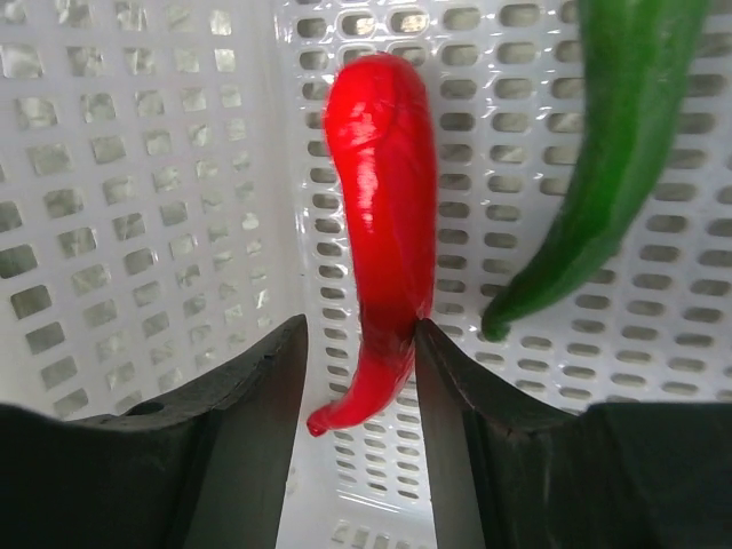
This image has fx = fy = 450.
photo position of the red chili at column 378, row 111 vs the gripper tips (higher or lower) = higher
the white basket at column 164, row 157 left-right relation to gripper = left
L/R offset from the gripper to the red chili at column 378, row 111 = 6 mm to the right
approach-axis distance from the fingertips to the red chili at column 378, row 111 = 23 mm
